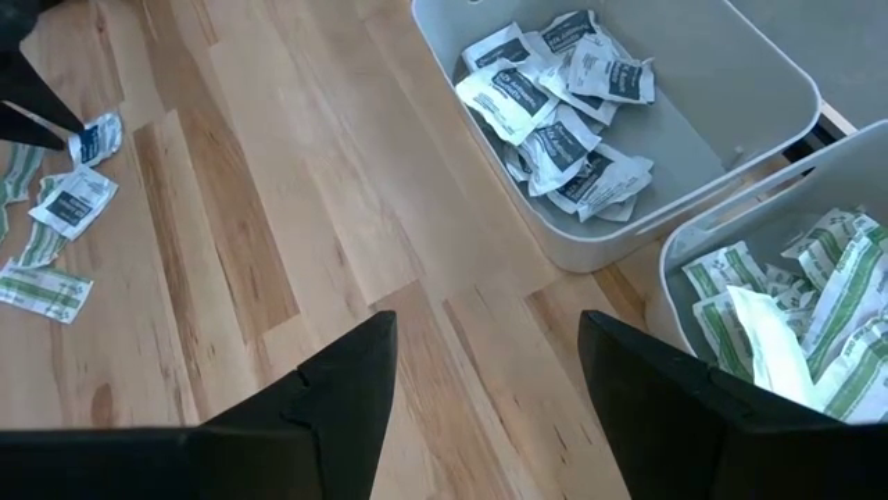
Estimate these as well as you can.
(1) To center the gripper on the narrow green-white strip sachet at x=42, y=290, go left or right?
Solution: left
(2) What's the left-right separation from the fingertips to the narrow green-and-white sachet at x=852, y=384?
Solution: 16.0 cm to the right
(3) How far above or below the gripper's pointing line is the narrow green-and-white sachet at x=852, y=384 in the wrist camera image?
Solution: 6.4 cm down
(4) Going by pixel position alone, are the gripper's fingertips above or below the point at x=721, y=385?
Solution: above
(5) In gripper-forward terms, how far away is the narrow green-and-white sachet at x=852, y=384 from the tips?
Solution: approx. 6.2 cm
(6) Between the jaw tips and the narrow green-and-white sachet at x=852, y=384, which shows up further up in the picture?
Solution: the jaw tips
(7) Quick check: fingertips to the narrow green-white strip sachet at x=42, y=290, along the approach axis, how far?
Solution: approx. 21.8 cm
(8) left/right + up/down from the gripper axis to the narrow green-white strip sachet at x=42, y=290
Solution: 33.2 cm to the left, 9.7 cm down
